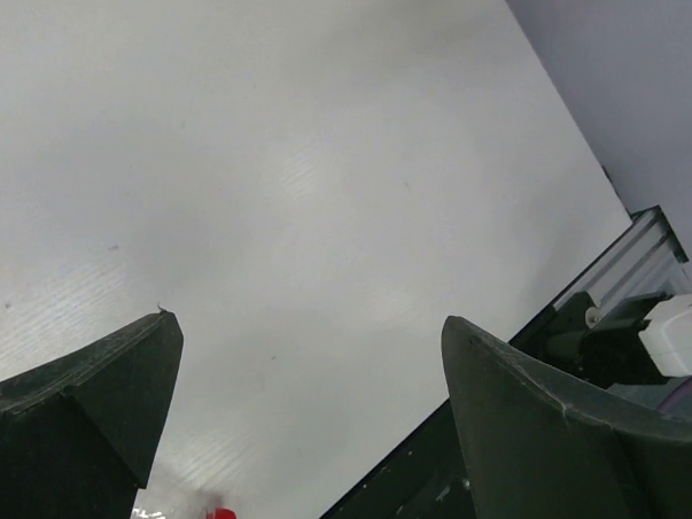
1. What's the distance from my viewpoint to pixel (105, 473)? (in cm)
10
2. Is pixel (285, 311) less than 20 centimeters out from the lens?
No
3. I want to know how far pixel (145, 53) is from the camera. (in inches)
18
